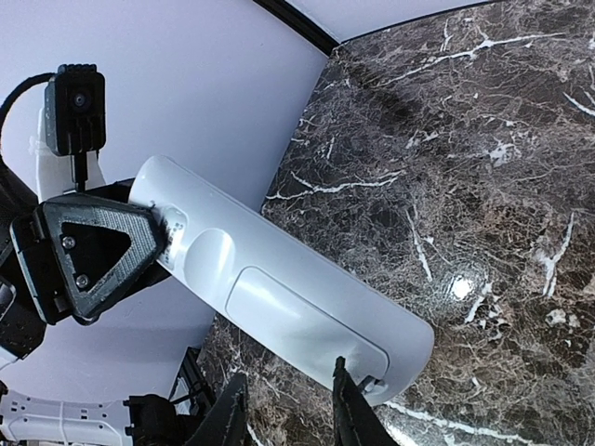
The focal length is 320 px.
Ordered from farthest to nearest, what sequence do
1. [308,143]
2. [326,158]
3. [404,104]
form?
[308,143], [326,158], [404,104]

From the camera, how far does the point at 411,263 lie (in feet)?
0.980

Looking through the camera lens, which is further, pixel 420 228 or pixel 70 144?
pixel 420 228

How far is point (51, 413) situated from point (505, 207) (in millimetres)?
574

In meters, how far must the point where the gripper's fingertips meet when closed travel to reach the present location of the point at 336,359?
0.019

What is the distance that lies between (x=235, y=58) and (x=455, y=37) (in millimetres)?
392

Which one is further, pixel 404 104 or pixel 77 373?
pixel 77 373

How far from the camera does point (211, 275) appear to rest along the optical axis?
0.380 feet

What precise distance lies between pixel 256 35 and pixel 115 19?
0.274 metres

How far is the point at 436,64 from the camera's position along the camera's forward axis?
35.3cm

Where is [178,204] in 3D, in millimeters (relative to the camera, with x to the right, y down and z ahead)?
(-43, -7, 118)

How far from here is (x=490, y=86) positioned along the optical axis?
27.9cm

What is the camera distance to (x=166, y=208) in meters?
0.119

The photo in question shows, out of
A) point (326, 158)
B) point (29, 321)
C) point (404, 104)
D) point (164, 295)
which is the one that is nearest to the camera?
point (29, 321)

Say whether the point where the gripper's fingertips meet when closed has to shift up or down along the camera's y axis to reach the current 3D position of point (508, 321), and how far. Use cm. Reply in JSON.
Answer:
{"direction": "down", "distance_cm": 2.5}

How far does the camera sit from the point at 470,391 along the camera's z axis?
0.666 ft

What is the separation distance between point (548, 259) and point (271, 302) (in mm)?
227

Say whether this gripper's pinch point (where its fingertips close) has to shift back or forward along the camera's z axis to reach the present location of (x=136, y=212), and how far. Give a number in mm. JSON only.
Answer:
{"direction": "forward", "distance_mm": 26}

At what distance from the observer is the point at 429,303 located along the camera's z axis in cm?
26.6

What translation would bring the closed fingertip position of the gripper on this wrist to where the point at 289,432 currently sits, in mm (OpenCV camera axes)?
(1, 202, 236)

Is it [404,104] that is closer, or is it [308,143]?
[404,104]

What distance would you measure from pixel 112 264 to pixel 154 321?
48.6cm

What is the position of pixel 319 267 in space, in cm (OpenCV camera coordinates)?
(1.1, 1.5, 10.9)

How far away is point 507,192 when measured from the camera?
0.239 meters

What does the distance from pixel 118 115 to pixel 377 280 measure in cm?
47.6

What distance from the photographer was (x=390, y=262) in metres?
0.320

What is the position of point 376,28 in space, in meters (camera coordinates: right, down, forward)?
(0.167, -0.374, 0.516)
